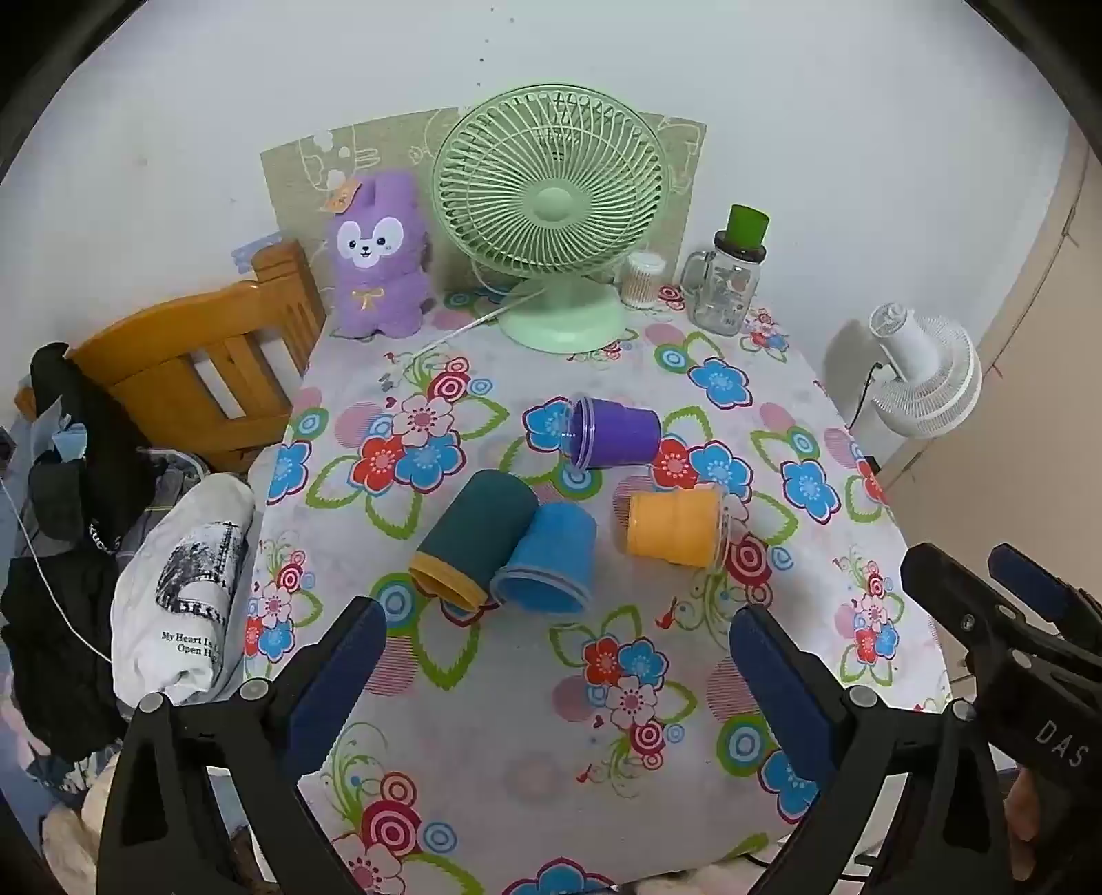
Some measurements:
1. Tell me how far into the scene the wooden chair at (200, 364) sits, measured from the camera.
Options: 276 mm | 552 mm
552 mm
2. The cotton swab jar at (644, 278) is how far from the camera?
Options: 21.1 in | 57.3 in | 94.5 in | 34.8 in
21.1 in
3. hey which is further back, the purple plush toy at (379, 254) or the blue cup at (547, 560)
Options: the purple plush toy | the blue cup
the purple plush toy
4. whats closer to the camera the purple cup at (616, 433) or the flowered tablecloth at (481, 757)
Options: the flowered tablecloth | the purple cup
the flowered tablecloth
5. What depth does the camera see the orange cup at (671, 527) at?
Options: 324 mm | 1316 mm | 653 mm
324 mm
